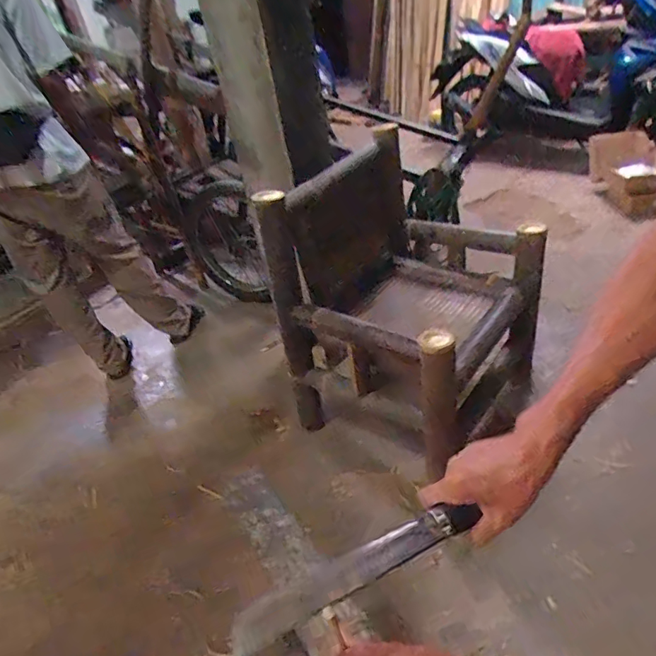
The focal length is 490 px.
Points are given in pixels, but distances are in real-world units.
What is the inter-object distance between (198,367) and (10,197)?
83.4 centimetres

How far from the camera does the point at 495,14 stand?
2301 millimetres

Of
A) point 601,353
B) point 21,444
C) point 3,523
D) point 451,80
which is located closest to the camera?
point 601,353

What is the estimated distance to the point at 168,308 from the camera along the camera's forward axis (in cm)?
191.6

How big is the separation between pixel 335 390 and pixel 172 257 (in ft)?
4.268

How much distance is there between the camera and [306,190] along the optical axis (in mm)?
1146

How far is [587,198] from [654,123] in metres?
0.430

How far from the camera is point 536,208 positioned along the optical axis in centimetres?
215.9

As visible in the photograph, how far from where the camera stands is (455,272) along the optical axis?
1.455m

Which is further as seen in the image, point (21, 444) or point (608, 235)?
point (608, 235)

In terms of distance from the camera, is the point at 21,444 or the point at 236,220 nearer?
the point at 21,444

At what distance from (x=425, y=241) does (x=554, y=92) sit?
1256 millimetres

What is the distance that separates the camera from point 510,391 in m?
1.436

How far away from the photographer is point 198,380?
1.851 m

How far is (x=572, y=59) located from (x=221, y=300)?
1.905 m

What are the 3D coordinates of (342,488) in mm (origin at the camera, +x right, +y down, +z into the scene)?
(38, 419, 1277)

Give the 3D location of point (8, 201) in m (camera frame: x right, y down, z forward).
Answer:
(-1.001, -0.396, 1.530)

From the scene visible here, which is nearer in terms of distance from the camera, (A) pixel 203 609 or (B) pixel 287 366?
(A) pixel 203 609

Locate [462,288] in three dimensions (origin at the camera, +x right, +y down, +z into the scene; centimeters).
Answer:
(37.7, -11.0, 136.7)

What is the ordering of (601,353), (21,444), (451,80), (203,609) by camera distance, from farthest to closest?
(451,80) → (21,444) → (203,609) → (601,353)

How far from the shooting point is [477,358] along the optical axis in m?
1.148

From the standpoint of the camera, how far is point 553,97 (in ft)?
7.286

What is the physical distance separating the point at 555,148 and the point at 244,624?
88.05 inches
